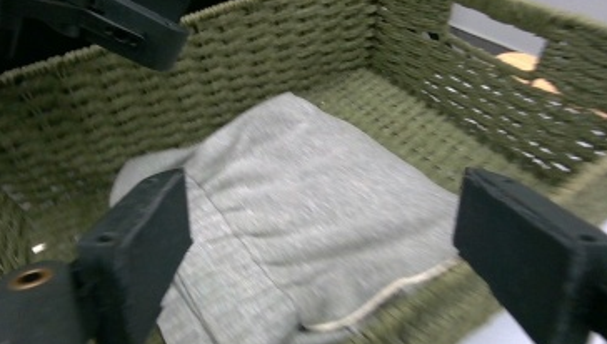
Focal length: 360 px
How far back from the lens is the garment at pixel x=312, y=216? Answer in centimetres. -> 23.8 cm
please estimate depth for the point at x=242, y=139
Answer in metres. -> 0.298 m
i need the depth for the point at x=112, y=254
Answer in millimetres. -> 64 mm
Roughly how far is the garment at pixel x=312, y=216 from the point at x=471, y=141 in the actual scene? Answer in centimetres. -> 16.5 cm
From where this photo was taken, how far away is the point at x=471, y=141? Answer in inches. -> 12.3 in
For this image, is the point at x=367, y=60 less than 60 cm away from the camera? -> yes
